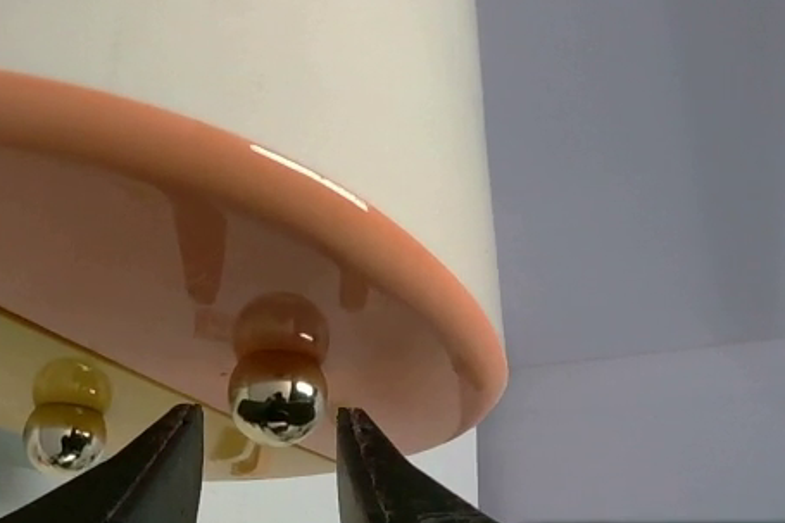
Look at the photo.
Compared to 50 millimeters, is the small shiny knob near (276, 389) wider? No
